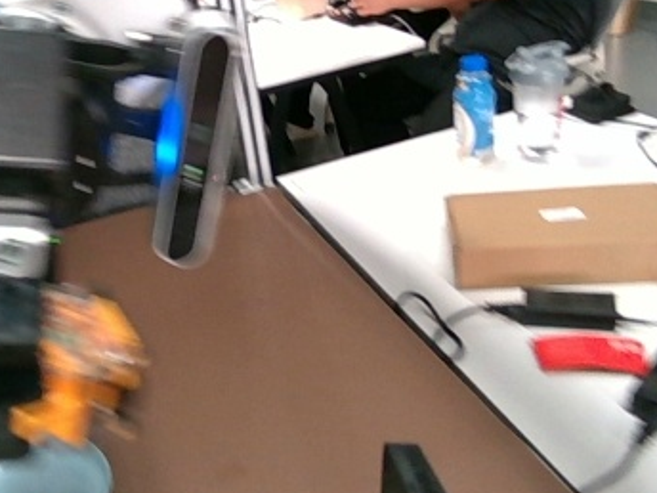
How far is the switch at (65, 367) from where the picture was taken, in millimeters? 295 millimeters.
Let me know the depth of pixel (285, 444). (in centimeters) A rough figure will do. 82 centimeters.
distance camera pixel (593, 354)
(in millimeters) 902 millimeters.
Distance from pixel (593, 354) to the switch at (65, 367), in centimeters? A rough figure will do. 73 centimeters.
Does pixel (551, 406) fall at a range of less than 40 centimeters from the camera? No.
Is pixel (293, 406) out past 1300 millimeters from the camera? No.
